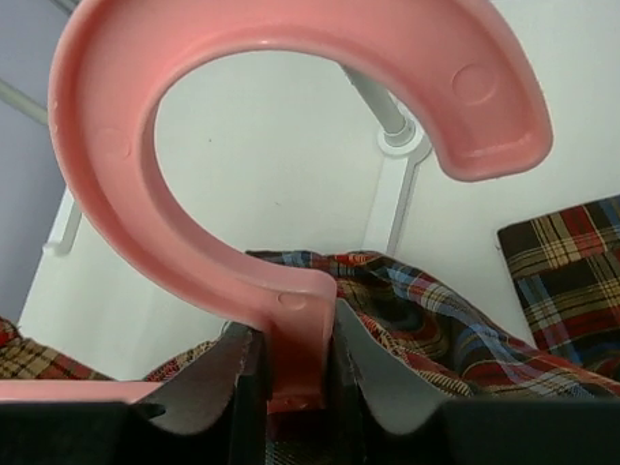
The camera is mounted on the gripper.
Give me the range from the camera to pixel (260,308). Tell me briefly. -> Relative to the camera, pixel (260,308) sits at a depth of 11.2 cm.
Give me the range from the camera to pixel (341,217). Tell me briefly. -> Relative to the camera, pixel (341,217) sits at a depth of 62.0 cm.
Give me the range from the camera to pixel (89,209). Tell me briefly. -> Relative to the camera, pixel (89,209) sits at a depth of 9.7 cm.
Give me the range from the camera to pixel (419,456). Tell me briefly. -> Relative to the camera, pixel (419,456) sits at a depth of 4.0 cm.
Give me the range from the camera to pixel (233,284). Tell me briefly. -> Relative to the camera, pixel (233,284) sits at a depth of 10.8 cm.
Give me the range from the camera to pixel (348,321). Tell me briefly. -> Relative to the camera, pixel (348,321) sits at a depth of 12.3 cm.
